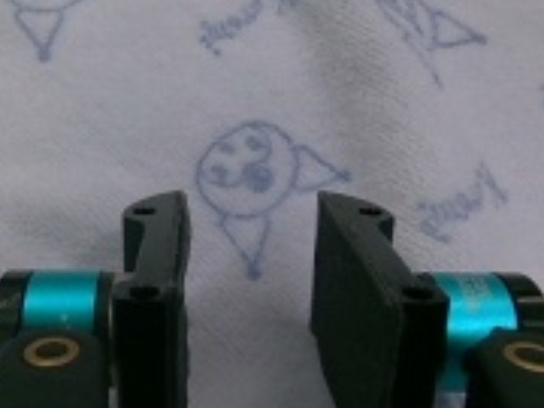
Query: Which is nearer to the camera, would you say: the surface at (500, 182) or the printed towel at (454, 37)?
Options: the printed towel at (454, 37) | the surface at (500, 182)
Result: the surface at (500, 182)
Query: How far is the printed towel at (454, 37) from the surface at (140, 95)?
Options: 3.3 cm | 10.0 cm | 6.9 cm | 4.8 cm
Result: 6.9 cm
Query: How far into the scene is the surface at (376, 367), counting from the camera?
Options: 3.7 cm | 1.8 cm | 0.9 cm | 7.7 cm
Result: 7.7 cm
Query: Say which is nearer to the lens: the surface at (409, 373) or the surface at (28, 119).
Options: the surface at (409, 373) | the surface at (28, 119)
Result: the surface at (409, 373)
